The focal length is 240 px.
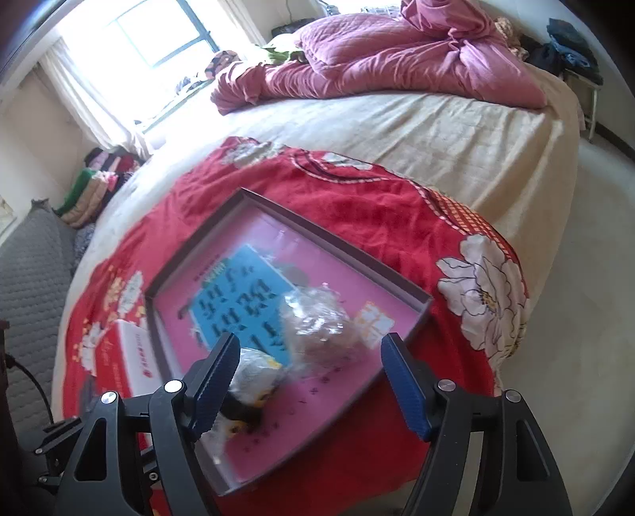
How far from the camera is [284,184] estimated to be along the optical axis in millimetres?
341

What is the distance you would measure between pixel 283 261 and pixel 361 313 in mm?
106

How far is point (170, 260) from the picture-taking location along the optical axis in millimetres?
318

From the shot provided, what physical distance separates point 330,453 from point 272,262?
0.198 meters

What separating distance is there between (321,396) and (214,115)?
1414 millimetres

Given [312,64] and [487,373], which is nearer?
[487,373]

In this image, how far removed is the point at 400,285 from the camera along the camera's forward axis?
0.582 feet

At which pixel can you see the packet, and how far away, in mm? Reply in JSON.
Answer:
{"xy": [248, 377], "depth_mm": 165}

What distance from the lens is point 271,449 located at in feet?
0.520

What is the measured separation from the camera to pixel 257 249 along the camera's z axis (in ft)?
0.946

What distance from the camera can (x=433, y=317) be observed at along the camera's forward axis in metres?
0.170

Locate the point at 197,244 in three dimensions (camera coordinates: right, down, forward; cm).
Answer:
(-17.1, -4.0, 33.2)

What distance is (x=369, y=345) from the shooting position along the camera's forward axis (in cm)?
18.0

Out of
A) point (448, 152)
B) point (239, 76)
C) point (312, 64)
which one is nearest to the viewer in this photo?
point (448, 152)

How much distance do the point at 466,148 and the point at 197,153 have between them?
0.797m

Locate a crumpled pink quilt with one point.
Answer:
(397, 64)

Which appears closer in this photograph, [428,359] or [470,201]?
[428,359]

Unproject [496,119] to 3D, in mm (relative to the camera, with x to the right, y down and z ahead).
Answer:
(299, -248, 256)

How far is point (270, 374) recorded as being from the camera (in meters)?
0.164
